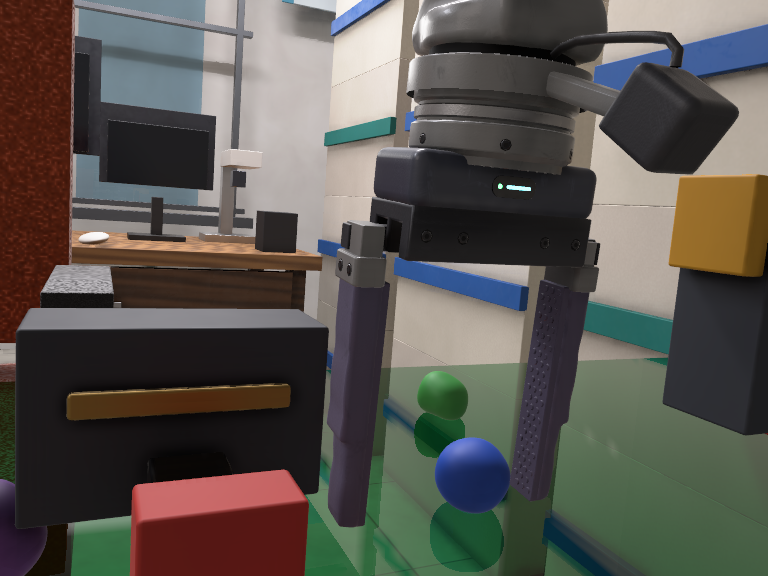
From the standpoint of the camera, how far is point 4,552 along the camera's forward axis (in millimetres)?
291

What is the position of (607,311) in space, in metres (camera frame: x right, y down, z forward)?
(0.442, 0.047, 1.260)

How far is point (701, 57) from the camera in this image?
3.521 feet

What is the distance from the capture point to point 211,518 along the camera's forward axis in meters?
0.198

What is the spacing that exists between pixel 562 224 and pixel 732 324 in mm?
181

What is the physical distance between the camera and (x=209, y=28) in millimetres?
3460

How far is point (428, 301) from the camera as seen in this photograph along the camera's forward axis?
197.8 cm

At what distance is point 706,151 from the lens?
0.180 meters

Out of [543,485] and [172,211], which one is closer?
[543,485]

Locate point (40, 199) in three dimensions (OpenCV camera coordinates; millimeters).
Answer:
(-586, -151, 1086)

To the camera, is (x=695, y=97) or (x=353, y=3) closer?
(x=695, y=97)

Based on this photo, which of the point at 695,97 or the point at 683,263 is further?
the point at 683,263

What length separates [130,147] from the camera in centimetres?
229.7

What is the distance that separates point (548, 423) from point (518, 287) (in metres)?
1.271

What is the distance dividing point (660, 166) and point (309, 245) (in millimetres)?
3994

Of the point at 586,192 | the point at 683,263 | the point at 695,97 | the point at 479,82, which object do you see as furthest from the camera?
the point at 683,263

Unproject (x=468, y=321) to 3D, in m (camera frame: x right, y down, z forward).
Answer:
(0.234, 0.093, 1.763)

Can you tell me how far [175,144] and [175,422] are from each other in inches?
88.38

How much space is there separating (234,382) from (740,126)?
39.82 inches

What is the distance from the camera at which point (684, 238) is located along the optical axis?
380 mm

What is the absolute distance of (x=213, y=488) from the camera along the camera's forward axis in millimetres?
215

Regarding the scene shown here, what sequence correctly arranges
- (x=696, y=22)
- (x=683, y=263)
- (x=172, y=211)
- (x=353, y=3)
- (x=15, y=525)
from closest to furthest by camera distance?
1. (x=15, y=525)
2. (x=683, y=263)
3. (x=696, y=22)
4. (x=353, y=3)
5. (x=172, y=211)

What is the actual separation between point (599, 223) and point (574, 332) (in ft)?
3.620
